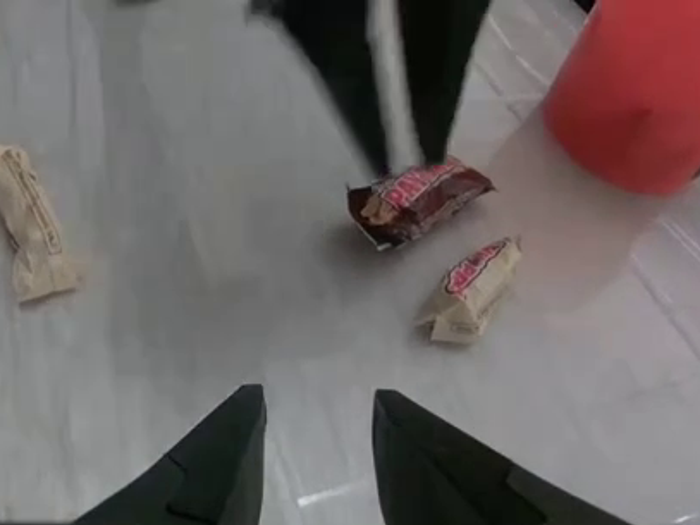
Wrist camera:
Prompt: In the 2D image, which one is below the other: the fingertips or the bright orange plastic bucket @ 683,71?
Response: The fingertips

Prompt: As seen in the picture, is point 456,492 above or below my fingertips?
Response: Below

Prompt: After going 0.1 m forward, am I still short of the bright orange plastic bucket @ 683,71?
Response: Yes

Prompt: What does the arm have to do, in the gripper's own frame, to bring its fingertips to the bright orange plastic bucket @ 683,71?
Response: Right: 8.0 in; up: 2.8 in; forward: 8.5 in

